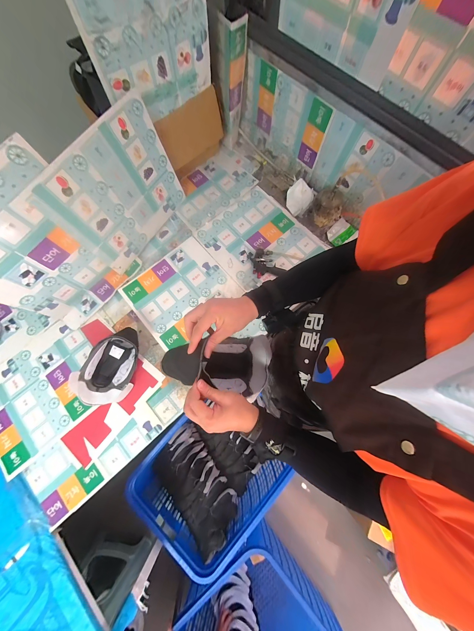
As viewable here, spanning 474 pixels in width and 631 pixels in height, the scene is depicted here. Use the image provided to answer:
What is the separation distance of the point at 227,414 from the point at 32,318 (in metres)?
0.989

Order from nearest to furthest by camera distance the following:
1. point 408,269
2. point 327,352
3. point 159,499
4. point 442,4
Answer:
point 408,269, point 327,352, point 442,4, point 159,499

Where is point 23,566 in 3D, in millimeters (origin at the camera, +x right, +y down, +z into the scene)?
(-695, 817, 694)

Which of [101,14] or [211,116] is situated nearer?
[101,14]

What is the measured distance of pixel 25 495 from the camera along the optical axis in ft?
2.427

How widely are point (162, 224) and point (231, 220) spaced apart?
1.021 ft

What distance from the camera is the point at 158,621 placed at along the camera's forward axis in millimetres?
991

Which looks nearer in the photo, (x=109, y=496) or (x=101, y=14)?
(x=101, y=14)

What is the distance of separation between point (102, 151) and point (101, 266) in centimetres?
37.8

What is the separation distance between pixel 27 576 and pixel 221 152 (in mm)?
1809

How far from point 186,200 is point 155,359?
0.735 meters

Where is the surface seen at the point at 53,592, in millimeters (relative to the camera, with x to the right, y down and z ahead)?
(-583, 882, 679)

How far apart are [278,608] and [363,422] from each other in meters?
1.841

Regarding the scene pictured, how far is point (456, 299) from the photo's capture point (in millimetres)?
215

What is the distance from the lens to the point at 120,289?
0.880 m

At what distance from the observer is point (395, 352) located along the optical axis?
0.255 metres

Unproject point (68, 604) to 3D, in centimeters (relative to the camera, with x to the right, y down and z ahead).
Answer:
(-53.0, 91.0, 67.2)

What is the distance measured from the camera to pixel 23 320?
886 mm

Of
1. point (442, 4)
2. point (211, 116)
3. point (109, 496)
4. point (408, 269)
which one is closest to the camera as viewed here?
point (408, 269)

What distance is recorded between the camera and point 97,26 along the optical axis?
0.535 metres

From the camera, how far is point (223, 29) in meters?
0.733

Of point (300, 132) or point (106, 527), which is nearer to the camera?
point (300, 132)

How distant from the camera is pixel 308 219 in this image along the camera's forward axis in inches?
38.50
